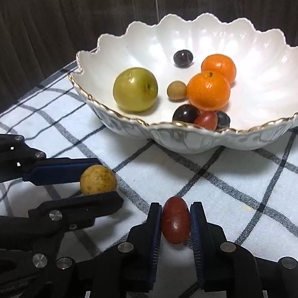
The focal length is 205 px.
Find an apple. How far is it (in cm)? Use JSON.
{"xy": [135, 89], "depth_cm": 19.0}
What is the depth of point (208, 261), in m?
0.073
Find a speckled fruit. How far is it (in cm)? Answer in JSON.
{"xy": [98, 179], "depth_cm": 12.4}
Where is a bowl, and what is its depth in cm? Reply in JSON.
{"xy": [278, 64], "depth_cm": 23.1}
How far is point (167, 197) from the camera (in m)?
0.162
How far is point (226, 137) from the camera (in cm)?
12.7
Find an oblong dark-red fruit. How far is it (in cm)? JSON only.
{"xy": [175, 225], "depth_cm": 10.9}
